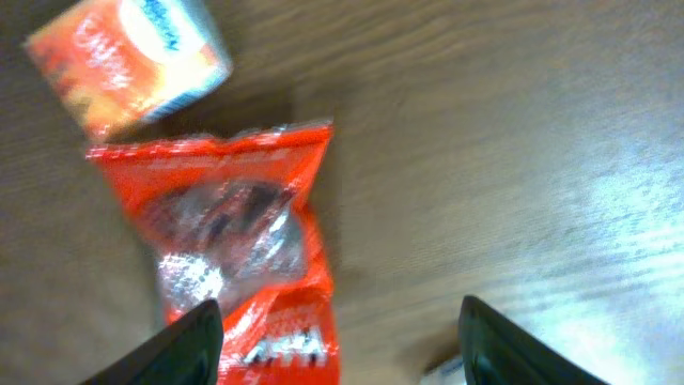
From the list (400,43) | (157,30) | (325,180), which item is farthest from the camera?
(325,180)

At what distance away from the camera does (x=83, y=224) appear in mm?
207

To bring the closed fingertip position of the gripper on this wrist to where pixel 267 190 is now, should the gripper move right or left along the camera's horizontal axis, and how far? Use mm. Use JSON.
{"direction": "left", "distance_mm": 33}

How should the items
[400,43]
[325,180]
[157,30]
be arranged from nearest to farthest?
1. [157,30]
2. [400,43]
3. [325,180]

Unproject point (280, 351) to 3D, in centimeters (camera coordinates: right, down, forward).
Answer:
(-3.3, 8.5, 18.6)

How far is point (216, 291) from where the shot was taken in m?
0.17

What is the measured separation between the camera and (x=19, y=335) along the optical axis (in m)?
0.23

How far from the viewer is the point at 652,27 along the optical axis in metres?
0.17

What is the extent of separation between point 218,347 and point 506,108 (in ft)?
0.57

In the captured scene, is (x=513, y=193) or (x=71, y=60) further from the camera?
(x=513, y=193)

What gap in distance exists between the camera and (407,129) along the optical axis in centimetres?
18.7

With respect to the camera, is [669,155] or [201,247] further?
[669,155]

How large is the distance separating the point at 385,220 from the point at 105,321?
7.65 inches

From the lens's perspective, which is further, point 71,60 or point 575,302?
point 575,302

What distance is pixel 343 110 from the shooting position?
0.608 feet

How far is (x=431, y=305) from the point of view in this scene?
21.6 centimetres

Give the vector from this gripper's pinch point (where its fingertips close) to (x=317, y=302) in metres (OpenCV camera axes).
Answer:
(-0.012, 0.025, 0.092)

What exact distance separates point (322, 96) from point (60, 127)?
0.484 feet

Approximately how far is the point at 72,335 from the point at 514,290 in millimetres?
289

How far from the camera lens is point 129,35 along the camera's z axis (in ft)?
0.50

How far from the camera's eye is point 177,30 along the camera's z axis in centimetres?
15.1

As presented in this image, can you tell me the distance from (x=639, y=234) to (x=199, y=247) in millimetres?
244

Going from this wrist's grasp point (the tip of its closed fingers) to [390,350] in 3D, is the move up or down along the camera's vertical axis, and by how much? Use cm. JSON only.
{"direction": "down", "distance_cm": 6.9}

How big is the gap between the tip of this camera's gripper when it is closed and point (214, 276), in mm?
92

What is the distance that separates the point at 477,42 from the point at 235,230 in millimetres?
151

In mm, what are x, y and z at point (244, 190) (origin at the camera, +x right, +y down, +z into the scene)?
(-45, -1, 160)

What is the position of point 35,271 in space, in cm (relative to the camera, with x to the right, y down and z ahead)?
(-19.3, 4.9, 21.6)
